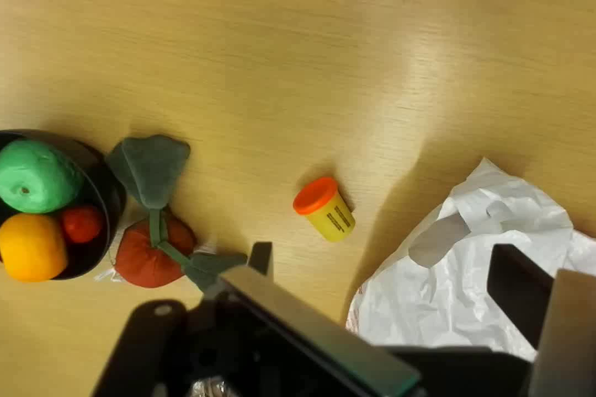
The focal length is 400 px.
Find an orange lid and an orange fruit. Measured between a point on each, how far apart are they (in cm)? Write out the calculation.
Orange lid: at (315, 195), depth: about 41.0 cm
Orange fruit: at (32, 248), depth: about 41.0 cm
Gap across the image: about 29.2 cm
Depth gap = 41.0 - 41.0 = 0.0 cm
Total distance = sqrt(gap across the image^2 + depth gap^2) = sqrt(29.2^2 + 0.0^2) = 29.2 cm
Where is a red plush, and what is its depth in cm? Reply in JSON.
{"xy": [152, 251], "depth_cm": 42.6}
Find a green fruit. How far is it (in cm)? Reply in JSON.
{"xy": [34, 175], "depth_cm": 39.7}
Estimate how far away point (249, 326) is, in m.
0.10
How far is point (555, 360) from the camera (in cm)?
8.3
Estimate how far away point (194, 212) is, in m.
0.47
